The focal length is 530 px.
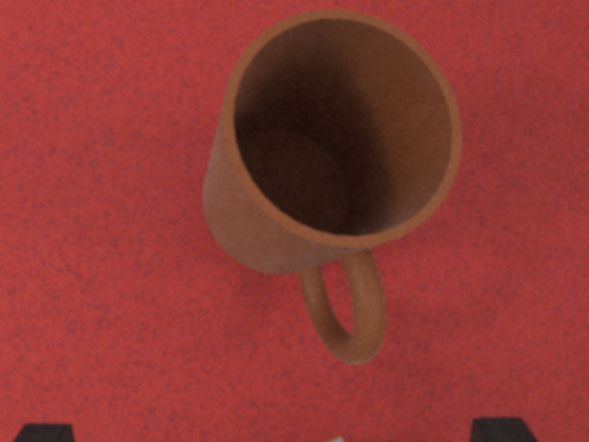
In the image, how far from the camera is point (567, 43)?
0.978 feet

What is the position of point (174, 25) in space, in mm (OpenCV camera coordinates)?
(-57, -93, 250)

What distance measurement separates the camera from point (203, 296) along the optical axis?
231 mm

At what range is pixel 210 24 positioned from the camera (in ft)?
0.833

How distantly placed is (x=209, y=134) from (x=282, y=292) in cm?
8.0

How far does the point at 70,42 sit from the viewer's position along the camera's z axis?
0.237m

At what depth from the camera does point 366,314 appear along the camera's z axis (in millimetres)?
158

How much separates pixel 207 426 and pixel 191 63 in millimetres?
164

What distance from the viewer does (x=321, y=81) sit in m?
0.197

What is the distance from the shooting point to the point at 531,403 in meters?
0.257

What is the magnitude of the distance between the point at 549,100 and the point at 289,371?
0.197m

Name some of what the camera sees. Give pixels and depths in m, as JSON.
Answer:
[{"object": "mug", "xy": [331, 159], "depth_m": 0.251}]

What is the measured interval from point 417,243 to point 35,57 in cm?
19.6

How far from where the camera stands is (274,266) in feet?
0.690

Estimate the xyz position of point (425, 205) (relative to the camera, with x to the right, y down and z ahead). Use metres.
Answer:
(0.037, -0.004, 0.152)
